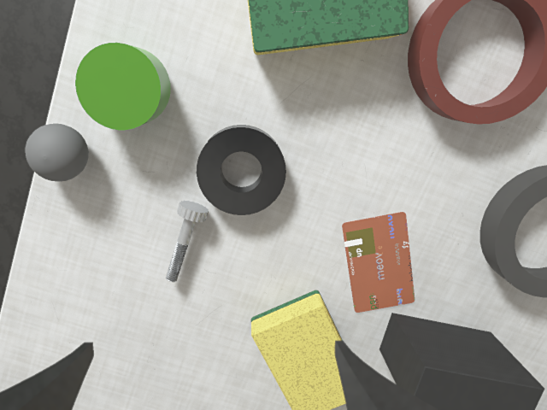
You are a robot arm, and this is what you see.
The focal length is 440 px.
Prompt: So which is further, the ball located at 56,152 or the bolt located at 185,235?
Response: The bolt

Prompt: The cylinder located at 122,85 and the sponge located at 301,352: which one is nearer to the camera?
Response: The cylinder

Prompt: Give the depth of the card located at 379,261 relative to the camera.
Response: 0.38 meters

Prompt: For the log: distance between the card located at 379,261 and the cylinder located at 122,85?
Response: 0.25 meters

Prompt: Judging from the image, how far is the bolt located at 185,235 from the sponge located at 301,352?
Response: 0.14 meters

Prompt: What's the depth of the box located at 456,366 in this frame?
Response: 0.33 meters

